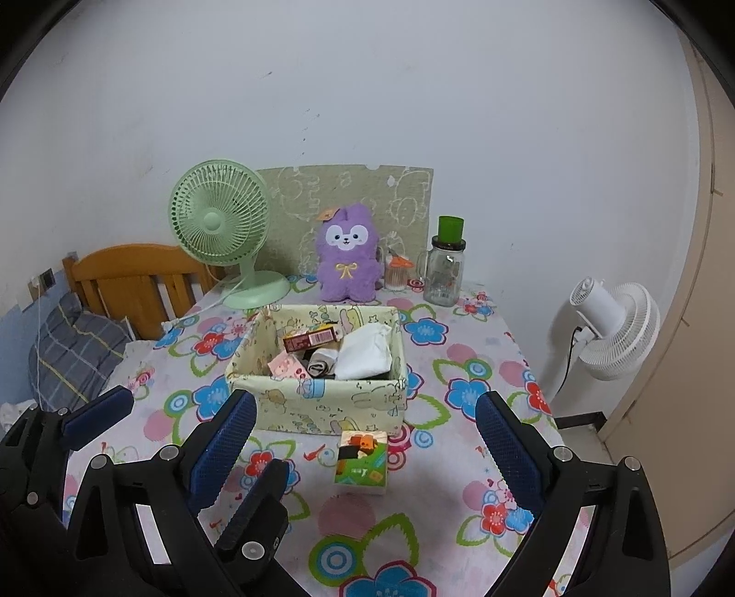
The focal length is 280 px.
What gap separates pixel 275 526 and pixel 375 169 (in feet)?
2.18

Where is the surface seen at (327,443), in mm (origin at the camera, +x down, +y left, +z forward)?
(157, 47, 317)

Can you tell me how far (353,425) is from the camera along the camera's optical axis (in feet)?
1.01

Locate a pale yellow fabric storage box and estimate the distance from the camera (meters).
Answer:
[322,404], 0.287 meters

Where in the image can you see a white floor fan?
[611,321]

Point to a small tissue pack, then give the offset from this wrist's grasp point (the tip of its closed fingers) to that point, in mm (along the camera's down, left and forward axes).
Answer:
(361,464), offset (121, 6, 138)

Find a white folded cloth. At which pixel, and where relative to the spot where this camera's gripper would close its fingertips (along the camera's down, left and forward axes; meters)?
(365, 354), offset (0.012, 0.001, 0.212)

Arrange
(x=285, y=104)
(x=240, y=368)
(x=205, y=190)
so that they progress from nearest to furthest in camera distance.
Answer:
(x=240, y=368)
(x=205, y=190)
(x=285, y=104)

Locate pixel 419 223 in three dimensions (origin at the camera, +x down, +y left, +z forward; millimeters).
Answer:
(-221, -131, 653)

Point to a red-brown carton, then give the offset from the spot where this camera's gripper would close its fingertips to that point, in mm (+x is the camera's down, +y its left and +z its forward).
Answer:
(313,340), offset (-4, 69, 232)

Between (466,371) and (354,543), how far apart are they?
0.31 metres

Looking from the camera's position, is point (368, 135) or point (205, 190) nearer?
point (205, 190)

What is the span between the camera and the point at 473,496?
0.25 m

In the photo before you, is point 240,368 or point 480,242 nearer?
point 240,368

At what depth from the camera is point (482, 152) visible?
545mm

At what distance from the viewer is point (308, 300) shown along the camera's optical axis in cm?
62.3

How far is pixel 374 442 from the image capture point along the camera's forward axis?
291 mm

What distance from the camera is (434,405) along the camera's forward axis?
36.9 cm

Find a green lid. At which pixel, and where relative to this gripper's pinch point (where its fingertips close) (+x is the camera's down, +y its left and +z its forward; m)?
[451,229], offset (-0.206, -0.169, 0.398)

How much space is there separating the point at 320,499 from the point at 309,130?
0.70 meters

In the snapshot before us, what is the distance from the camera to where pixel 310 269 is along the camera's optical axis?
0.74 metres

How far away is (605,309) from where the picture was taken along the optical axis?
1.709 ft

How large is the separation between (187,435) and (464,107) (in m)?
0.81
